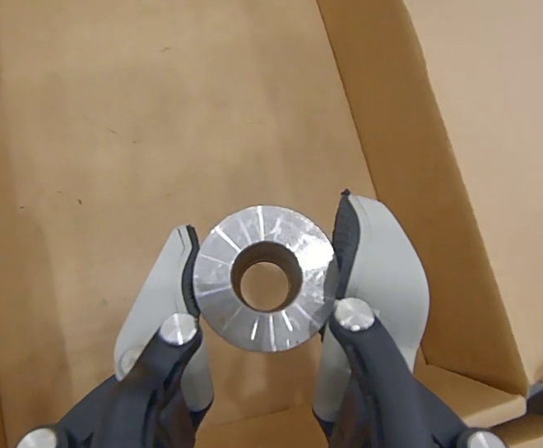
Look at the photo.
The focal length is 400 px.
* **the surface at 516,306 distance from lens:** 14 cm
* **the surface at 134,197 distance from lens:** 20 cm
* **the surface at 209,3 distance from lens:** 23 cm
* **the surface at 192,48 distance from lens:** 22 cm
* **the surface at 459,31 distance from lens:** 17 cm
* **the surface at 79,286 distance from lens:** 19 cm
